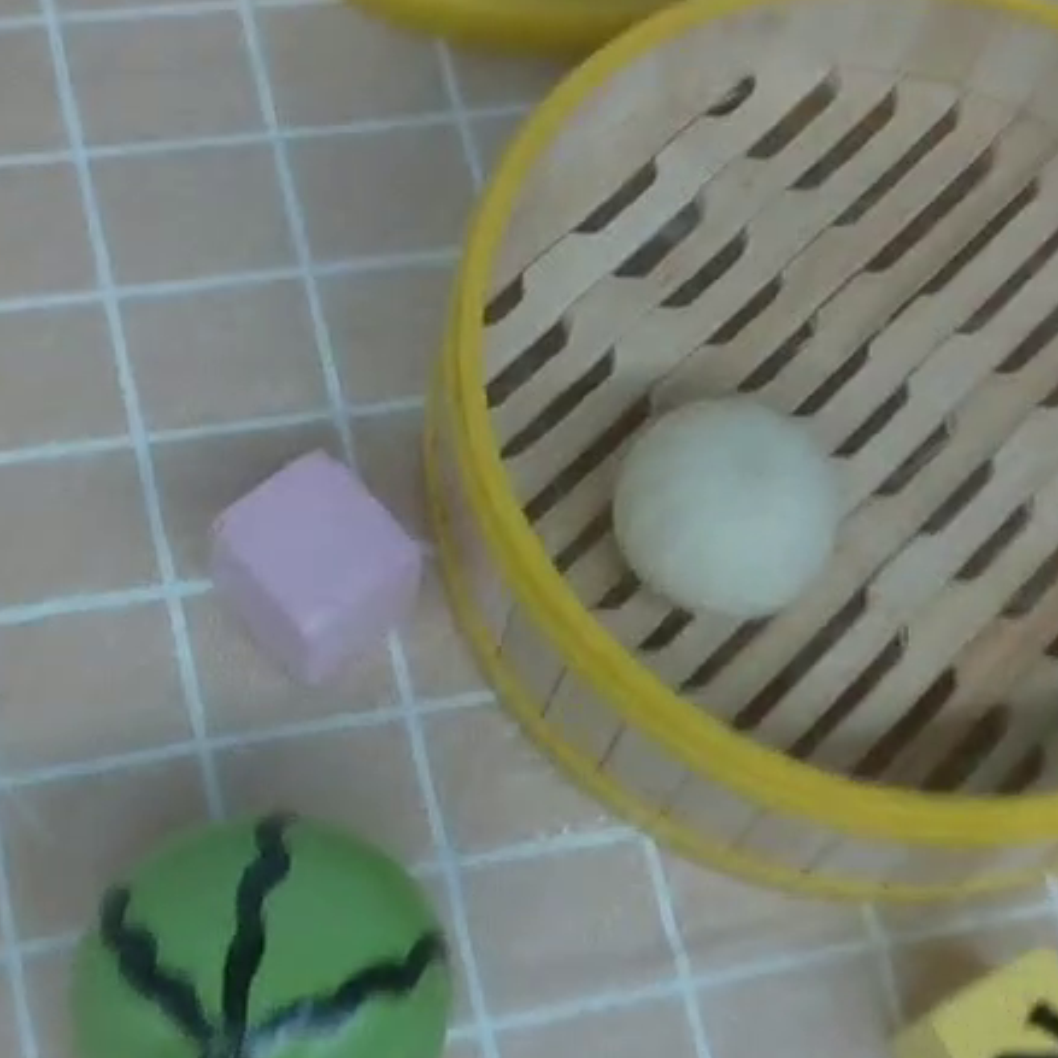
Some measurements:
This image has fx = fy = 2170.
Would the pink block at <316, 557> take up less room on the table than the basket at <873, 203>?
yes
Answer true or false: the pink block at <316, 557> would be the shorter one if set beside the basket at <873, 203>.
true
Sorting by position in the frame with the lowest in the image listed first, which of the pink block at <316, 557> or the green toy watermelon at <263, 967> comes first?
the green toy watermelon
